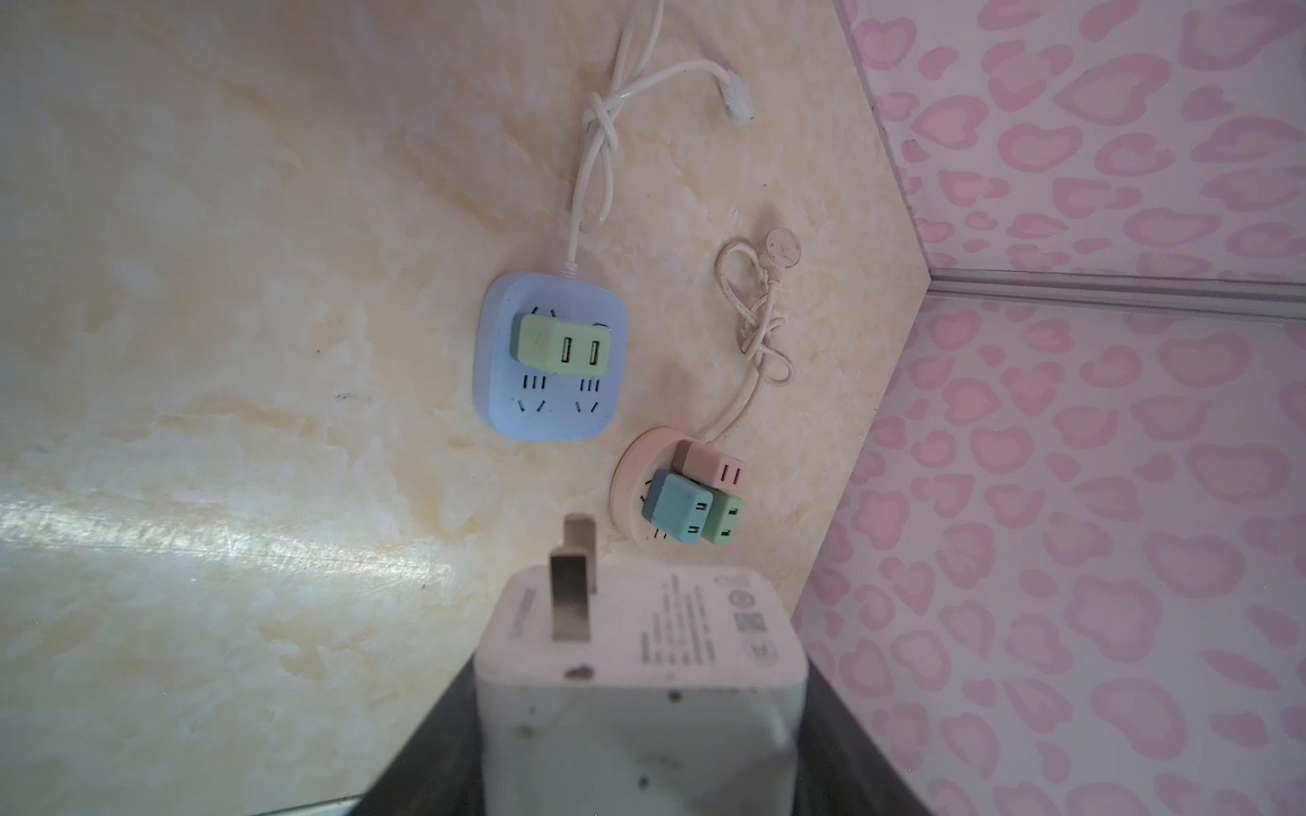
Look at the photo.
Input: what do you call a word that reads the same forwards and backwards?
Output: it's called a palindrome, like level.
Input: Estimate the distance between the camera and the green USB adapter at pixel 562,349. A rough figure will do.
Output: About 0.24 m.
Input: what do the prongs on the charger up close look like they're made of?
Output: they look like they're made of metal.
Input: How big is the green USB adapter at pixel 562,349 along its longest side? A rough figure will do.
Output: About 0.05 m.
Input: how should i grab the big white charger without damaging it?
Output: hold it by the sides of its body and keep clear of the metal prongs so they don't get bent.
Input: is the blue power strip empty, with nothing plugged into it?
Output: no, there's a light green adapter plugged into it.
